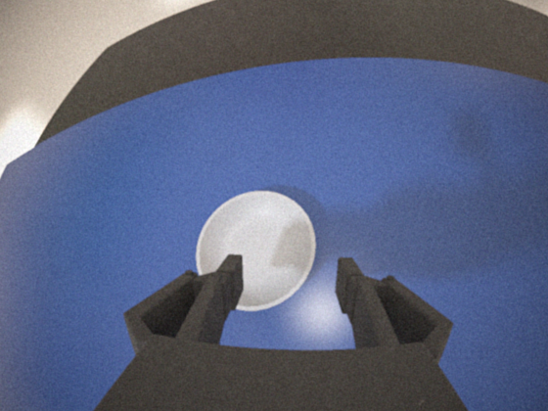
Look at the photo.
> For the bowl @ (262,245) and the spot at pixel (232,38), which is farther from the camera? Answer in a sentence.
In terms of distance to the camera, between the bowl @ (262,245) and the spot at pixel (232,38) the larger belongs to the spot at pixel (232,38).
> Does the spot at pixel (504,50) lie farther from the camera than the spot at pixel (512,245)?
yes
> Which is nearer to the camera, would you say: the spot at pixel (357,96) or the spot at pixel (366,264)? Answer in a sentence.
In this photo, of the spot at pixel (357,96) and the spot at pixel (366,264), the one closer to the camera is the spot at pixel (366,264).
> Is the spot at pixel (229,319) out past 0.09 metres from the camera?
yes
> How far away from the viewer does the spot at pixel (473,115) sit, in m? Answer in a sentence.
The depth of the spot at pixel (473,115) is 0.222 metres.
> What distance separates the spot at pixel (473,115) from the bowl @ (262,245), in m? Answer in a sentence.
The actual distance between the spot at pixel (473,115) and the bowl @ (262,245) is close to 0.277 metres.
